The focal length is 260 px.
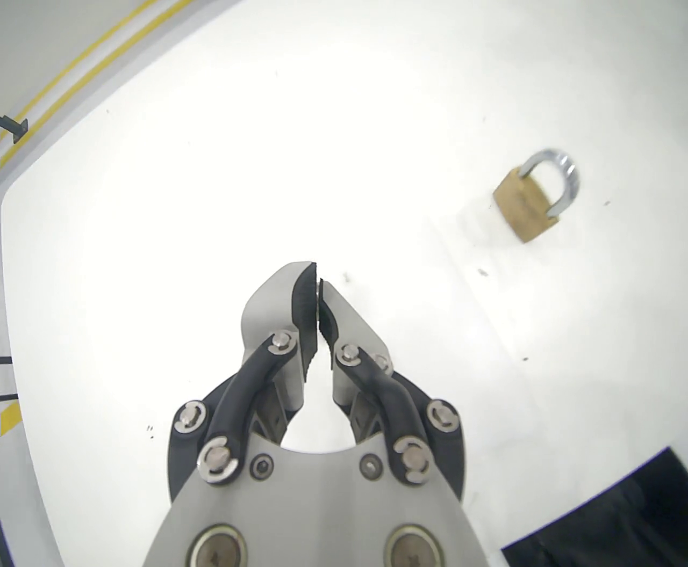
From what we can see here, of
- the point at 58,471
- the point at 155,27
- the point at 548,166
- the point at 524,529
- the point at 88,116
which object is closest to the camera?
the point at 524,529

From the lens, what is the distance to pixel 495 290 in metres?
0.18

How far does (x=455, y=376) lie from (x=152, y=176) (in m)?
0.34

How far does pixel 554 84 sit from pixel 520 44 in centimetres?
5.3

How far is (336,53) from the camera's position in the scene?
24.7cm

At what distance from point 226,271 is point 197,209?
2.92 inches

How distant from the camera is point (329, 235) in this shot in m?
0.21

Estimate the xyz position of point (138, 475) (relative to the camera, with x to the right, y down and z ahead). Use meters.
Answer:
(-0.162, 0.165, 0.209)

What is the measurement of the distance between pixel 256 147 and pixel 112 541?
1.274 feet

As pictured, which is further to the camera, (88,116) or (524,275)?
(88,116)

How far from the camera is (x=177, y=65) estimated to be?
0.29m

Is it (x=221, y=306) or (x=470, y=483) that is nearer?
(x=470, y=483)

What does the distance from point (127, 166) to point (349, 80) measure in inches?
10.13

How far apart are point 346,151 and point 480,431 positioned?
241 millimetres

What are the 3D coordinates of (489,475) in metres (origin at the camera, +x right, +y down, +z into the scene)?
(0.108, 0.125, 0.161)

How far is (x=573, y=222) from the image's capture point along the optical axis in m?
0.18

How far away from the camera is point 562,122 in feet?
0.64

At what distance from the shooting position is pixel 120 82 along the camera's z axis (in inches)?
48.02

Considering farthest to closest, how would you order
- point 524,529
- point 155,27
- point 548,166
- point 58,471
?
point 155,27
point 58,471
point 548,166
point 524,529

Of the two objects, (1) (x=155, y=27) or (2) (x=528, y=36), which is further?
(1) (x=155, y=27)

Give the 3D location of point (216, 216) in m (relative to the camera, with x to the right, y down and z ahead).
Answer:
(-0.103, -0.067, 0.241)

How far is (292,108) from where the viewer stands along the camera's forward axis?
0.25 metres

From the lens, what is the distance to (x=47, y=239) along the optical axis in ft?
0.94
